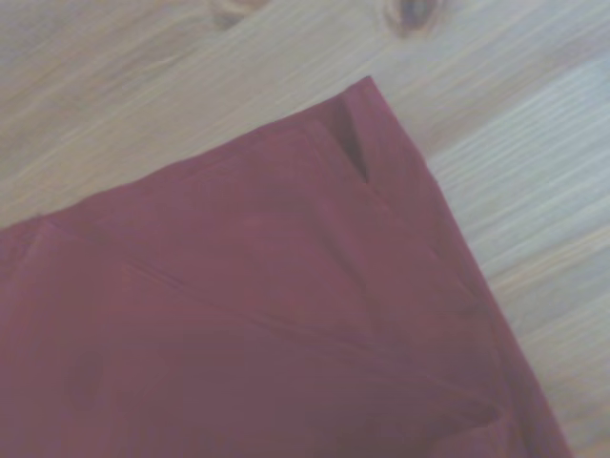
Depth check: is the surface at column 607, row 22 in front of the surface at column 112, row 364 from the camera's point of view?
Answer:
yes
Under 400 mm from the camera, the surface at column 494, row 107?
Answer:
yes
Estimate the distance between the camera and the surface at column 36, row 401.
Answer:
208 mm
I want to know how far the surface at column 274, row 335 is from the camera.
Answer:
186 mm
Looking at this photo, what's the depth of the surface at column 163, row 209?
Answer:
207 mm
For the log: distance between the surface at column 494, row 107 and the surface at column 112, row 364?
Answer:
150 mm
What's the z-distance of the surface at column 122, row 46 from the camera?
Answer:
227 mm
Checking: how far is the surface at column 122, row 46 from the surface at column 36, row 401?
Answer:
135 mm
